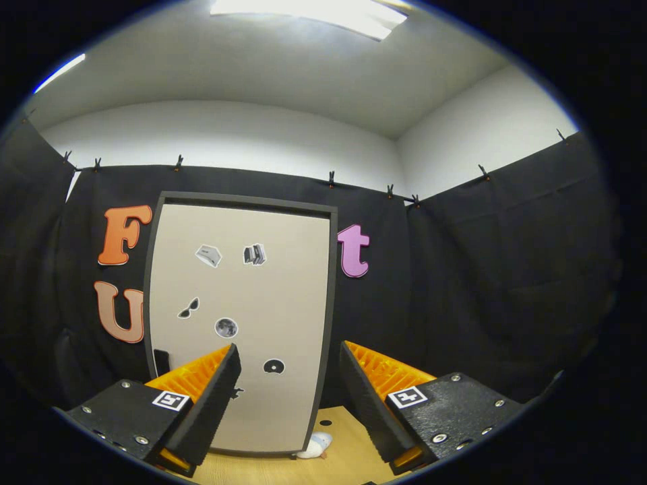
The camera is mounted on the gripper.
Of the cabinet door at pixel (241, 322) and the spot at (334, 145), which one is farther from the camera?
The spot at (334, 145) is the farther one.

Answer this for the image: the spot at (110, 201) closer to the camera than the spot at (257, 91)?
yes

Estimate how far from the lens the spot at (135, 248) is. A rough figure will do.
Somewhere near 0.61 metres.

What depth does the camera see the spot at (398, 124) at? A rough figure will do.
About 1.74 metres from the camera.

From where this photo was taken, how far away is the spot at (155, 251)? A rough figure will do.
Roughly 0.34 metres from the viewpoint.

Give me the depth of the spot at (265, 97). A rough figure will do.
1.38 metres from the camera.

